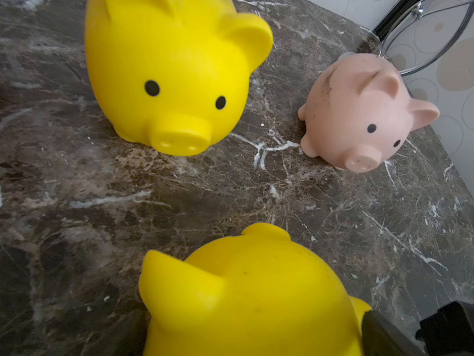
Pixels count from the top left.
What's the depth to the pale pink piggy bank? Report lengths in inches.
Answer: The camera is 8.0 inches from the pale pink piggy bank.
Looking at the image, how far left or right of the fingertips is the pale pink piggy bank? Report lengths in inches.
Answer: Looks like 3.9 inches to the right.
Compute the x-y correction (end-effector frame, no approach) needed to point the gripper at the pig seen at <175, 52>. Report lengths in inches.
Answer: That's 1.5 inches to the left and 3.8 inches up.
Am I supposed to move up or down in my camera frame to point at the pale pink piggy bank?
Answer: It has to go up to point at the pale pink piggy bank.
